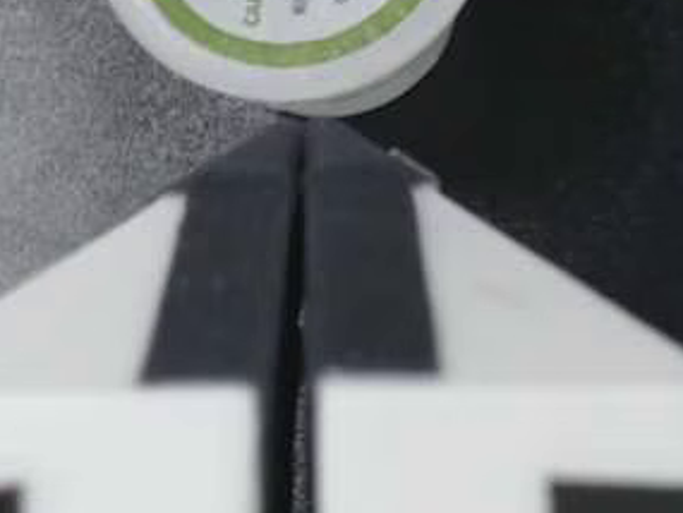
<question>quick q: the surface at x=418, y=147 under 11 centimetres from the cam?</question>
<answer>nope</answer>
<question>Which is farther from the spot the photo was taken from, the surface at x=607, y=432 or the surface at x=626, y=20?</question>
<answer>the surface at x=626, y=20</answer>
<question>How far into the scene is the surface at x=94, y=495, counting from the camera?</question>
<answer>approximately 6.6 centimetres</answer>
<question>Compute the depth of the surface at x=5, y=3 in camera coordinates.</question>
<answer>approximately 23.2 centimetres</answer>
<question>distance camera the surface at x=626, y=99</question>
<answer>approximately 21.7 centimetres</answer>
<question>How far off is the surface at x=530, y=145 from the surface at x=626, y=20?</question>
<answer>approximately 2.3 centimetres</answer>
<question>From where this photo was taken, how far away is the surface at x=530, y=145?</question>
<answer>approximately 21.7 centimetres</answer>
